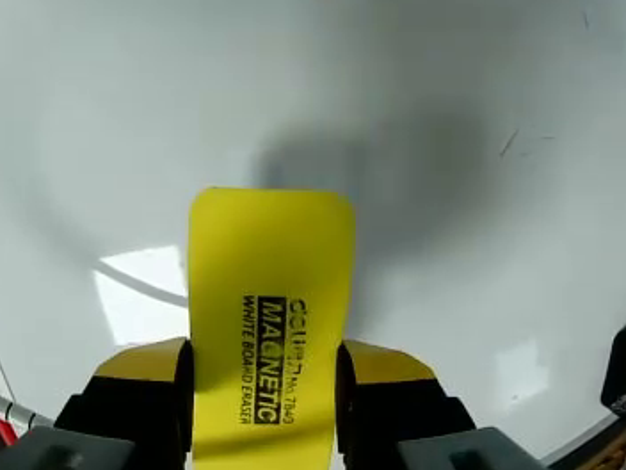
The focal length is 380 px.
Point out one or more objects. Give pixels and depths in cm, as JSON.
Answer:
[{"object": "yellow eraser", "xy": [272, 324], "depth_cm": 10.7}]

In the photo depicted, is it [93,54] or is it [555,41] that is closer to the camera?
[93,54]

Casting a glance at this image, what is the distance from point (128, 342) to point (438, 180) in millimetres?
183

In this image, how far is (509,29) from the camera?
0.175 metres

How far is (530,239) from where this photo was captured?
19.5cm

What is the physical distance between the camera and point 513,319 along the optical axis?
0.202 m

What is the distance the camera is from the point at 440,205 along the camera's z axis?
185 mm

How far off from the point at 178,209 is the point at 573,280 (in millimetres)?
245

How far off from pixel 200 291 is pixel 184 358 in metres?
0.020

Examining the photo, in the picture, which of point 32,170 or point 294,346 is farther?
point 32,170

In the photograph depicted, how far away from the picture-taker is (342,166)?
6.95 inches

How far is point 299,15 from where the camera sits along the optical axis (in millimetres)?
163

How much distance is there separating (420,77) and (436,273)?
10.1 centimetres

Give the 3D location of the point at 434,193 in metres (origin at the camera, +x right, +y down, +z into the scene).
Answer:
(0.062, -0.020, 0.184)

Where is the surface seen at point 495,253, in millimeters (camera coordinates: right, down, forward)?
(102, 13, 193)

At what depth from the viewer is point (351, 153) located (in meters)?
0.176

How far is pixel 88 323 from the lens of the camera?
0.175m

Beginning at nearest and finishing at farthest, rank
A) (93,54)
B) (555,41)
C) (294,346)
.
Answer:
(294,346), (93,54), (555,41)
